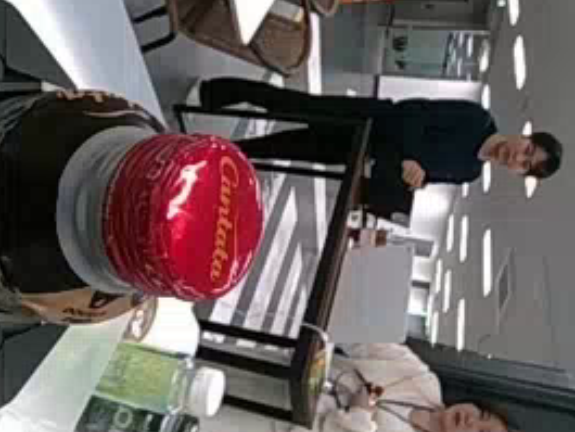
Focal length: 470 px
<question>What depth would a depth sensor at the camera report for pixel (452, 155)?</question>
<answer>About 6.6 ft</answer>
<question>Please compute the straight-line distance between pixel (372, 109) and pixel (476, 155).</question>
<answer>About 1.6 ft</answer>
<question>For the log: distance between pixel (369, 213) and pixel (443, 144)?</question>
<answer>About 1.4 ft</answer>
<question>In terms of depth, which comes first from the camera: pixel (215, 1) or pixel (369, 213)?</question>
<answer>Pixel (215, 1)</answer>
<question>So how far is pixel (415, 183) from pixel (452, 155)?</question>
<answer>About 1.0 ft</answer>
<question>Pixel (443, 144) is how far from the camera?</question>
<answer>About 6.5 ft</answer>
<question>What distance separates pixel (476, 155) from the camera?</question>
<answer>About 6.6 ft</answer>
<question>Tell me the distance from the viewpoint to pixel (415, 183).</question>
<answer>About 6.0 ft</answer>
